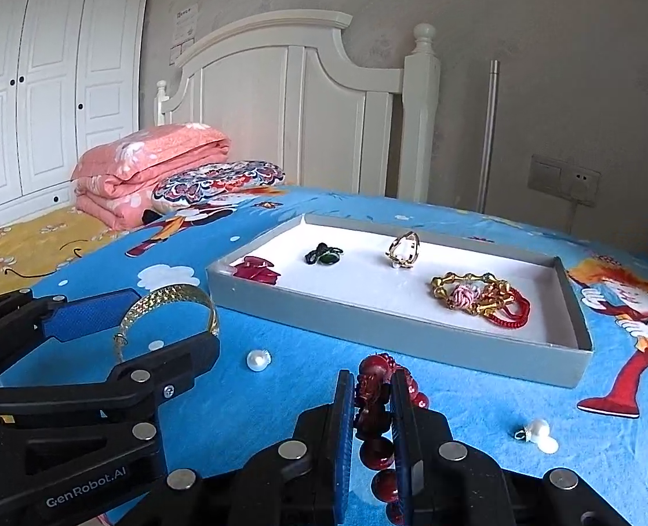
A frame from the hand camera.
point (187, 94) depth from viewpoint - 151 cm.
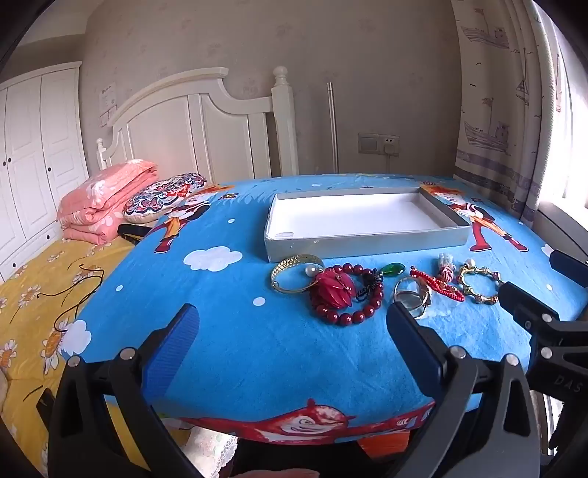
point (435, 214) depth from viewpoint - 35 cm.
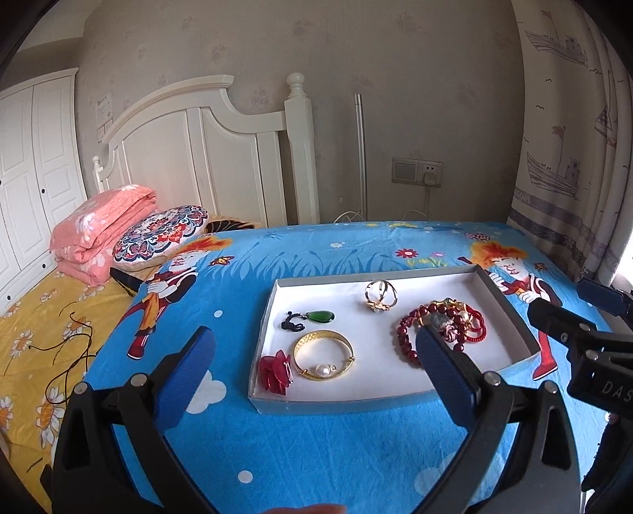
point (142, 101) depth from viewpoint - 74 cm.
